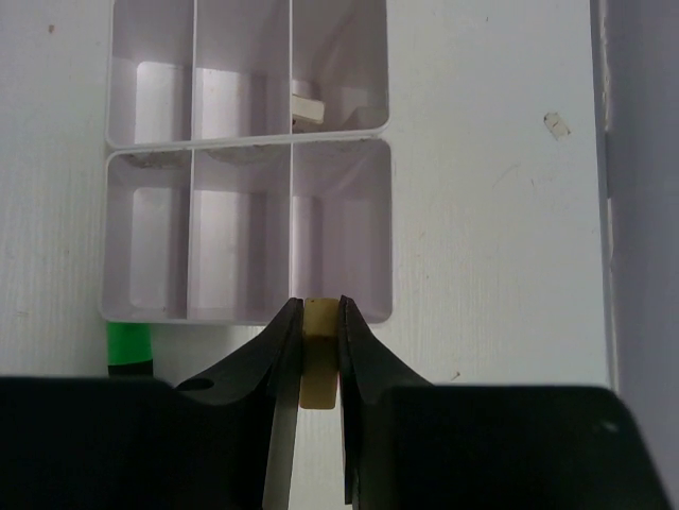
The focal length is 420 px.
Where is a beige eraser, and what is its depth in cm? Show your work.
Position in the image: (319, 326)
Edge pixels: (317, 408), (322, 298)
Apparent size = √((322 - 317)² + (408 - 298)²) = 110 px
Actual size ≈ 3.5 cm
Distance = focal length · actual size / apparent size = 420 · 3.5 / 110 = 13.4 cm
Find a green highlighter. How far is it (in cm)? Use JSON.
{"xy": [131, 356], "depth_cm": 27.5}
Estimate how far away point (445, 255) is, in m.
0.365
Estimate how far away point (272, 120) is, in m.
0.321
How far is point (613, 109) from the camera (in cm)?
43.9
